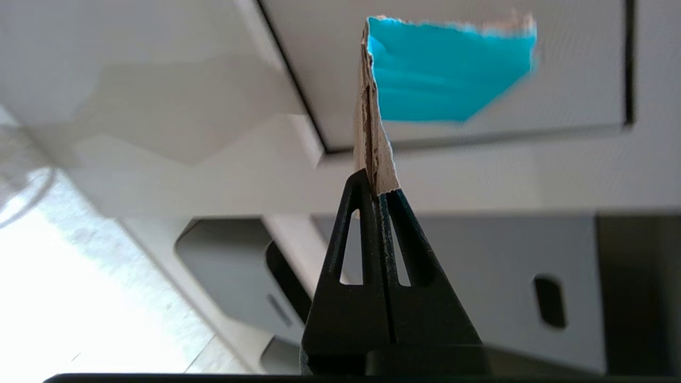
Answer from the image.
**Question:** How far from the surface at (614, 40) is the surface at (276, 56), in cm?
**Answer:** Taking depth into account, the surface at (276, 56) and the surface at (614, 40) are 17.8 centimetres apart.

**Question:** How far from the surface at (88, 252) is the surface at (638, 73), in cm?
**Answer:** Taking depth into account, the surface at (638, 73) and the surface at (88, 252) are 78.0 centimetres apart.

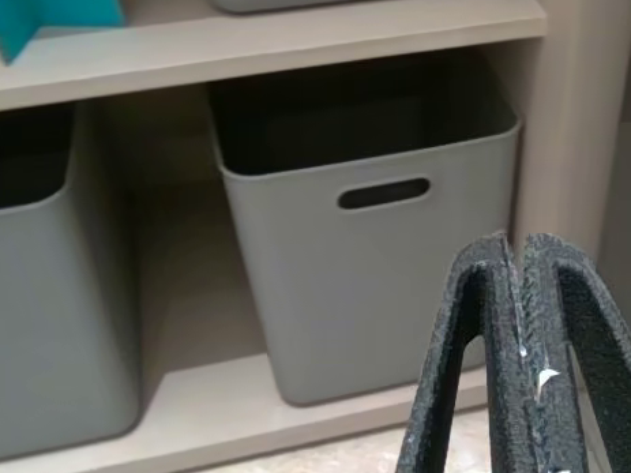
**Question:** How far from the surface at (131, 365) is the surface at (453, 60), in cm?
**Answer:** Taking depth into account, the surface at (453, 60) and the surface at (131, 365) are 44.0 centimetres apart.

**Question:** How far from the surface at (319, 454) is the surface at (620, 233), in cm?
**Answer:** Taking depth into account, the surface at (620, 233) and the surface at (319, 454) are 44.3 centimetres apart.

